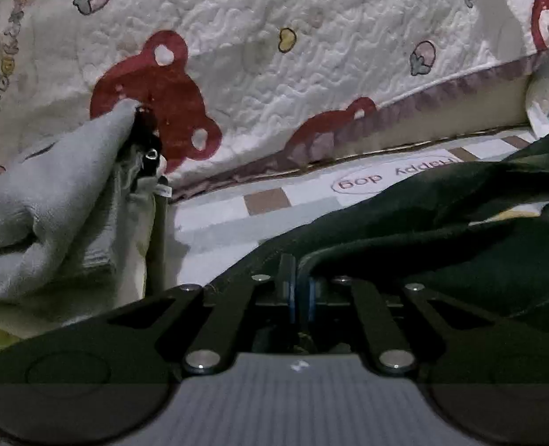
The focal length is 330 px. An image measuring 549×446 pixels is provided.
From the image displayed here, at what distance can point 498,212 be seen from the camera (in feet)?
1.444

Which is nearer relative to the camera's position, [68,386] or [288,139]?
[68,386]

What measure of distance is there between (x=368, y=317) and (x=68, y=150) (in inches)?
11.33

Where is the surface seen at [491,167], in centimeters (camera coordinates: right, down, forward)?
(32.2, -7.6, 41.5)

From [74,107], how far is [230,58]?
28.5 centimetres

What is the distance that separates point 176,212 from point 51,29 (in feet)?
1.321

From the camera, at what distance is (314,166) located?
629 mm

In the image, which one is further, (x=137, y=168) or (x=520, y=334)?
(x=137, y=168)

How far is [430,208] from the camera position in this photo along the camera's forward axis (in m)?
0.409

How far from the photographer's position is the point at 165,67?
483mm

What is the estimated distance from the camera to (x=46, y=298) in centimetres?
20.3

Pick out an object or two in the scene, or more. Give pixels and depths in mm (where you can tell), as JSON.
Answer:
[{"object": "checked bed sheet", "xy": [223, 209], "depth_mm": 547}, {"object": "garment", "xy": [448, 223]}, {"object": "bear-print quilt", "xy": [272, 24], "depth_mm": 483}]

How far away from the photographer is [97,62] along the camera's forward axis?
0.450 meters

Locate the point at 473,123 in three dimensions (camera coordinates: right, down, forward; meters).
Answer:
(0.477, -0.230, 0.673)

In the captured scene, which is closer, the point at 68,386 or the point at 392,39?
the point at 68,386

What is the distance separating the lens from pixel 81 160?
235 mm

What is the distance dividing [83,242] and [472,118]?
798mm

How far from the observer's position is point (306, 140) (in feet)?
1.996
